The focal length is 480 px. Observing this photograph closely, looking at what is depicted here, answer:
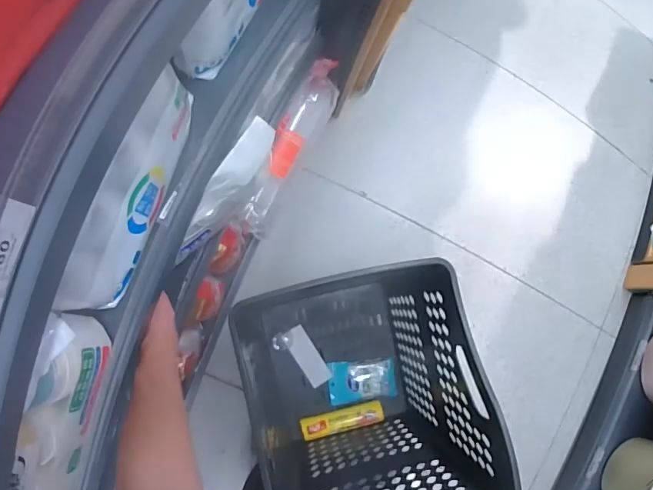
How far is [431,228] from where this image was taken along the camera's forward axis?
1343 millimetres

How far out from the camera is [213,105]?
0.551 meters

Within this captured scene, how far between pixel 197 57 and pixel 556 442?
4.805ft

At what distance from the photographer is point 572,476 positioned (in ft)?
3.978

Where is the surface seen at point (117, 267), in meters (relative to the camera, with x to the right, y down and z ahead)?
(-0.225, 0.016, 0.478)

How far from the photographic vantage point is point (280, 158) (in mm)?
1017

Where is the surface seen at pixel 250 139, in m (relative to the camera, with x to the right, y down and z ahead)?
(-0.091, -0.127, 0.555)

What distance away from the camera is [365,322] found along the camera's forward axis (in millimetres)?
1209

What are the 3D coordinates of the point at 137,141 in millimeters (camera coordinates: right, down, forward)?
(-180, -104, 424)

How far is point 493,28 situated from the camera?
4.649 ft

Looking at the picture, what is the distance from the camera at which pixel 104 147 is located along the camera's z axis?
0.841ft

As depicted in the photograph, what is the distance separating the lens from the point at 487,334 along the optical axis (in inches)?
51.96

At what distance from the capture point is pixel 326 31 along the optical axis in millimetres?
948
